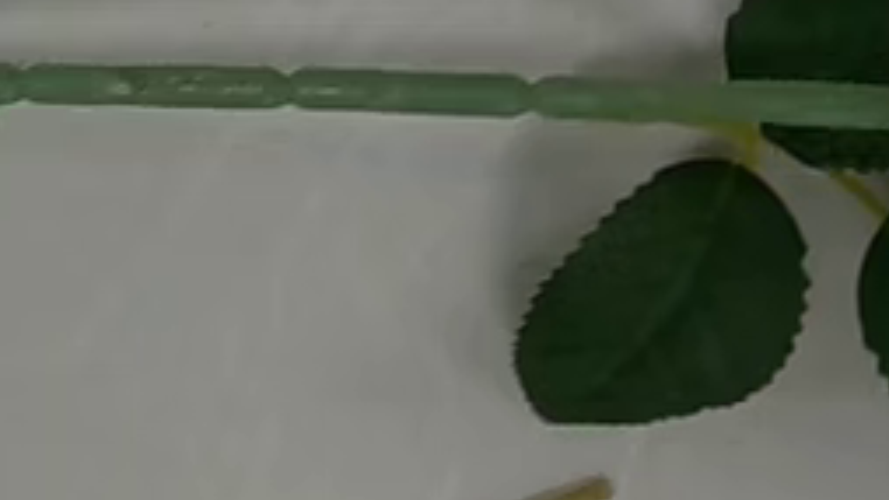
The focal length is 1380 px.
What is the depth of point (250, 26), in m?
0.18
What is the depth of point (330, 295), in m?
0.20
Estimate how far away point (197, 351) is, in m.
0.20
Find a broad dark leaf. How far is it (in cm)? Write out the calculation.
Location: (687, 288)
Endpoints: (563, 422), (781, 205)
Size in pixels = √((781 − 563)² + (422 − 205)²) = 308 px
Real size ≈ 4.3 cm
Depth = focal length × real size / size in pixels = 1380 × 4.3 / 308 = 19.3 cm
